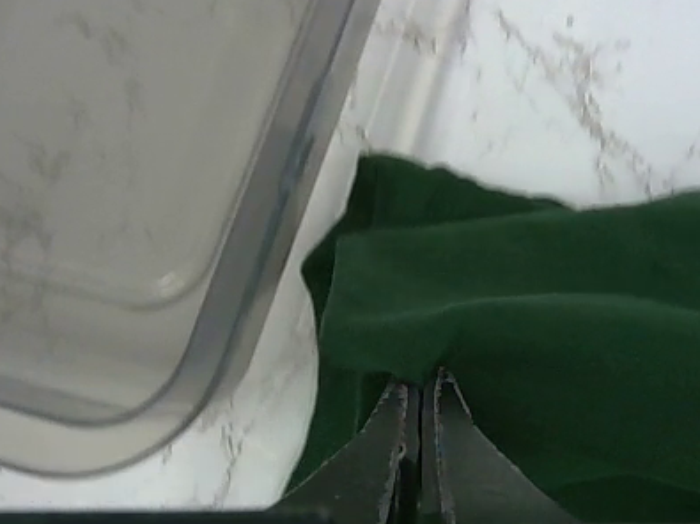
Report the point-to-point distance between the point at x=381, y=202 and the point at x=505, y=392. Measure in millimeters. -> That's roughly 135 mm.
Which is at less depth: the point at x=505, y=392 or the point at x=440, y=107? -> I'd say the point at x=505, y=392.
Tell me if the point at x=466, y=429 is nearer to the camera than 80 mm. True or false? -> False.
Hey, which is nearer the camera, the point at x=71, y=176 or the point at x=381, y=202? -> The point at x=381, y=202 is closest.
